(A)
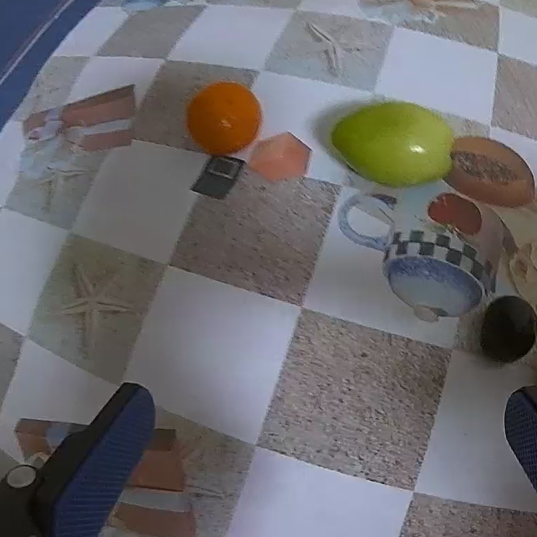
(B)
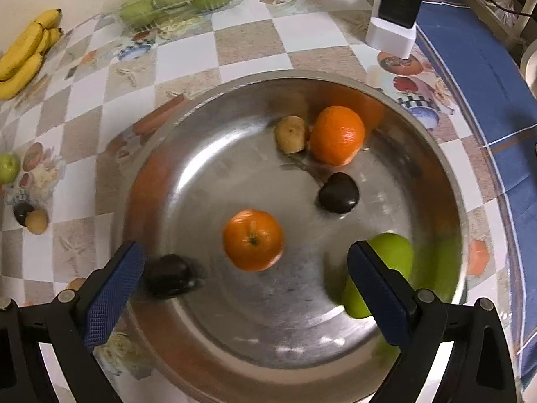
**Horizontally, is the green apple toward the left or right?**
right

